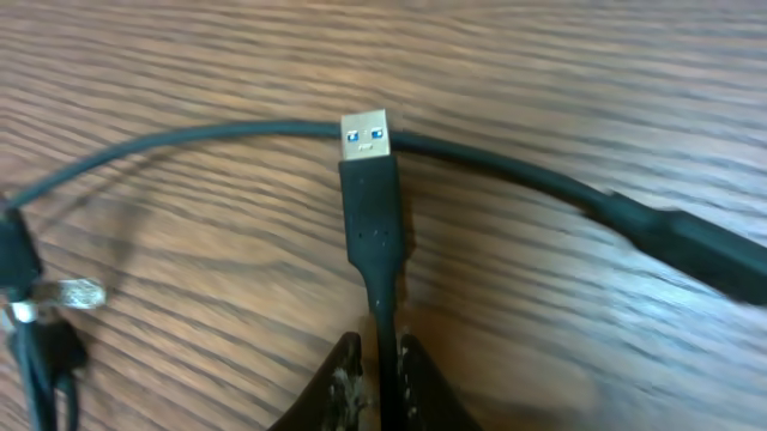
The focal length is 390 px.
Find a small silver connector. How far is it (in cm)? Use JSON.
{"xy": [363, 126], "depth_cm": 10.0}
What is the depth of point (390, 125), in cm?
10.8
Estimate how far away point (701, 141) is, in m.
0.08
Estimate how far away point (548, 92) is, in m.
0.10
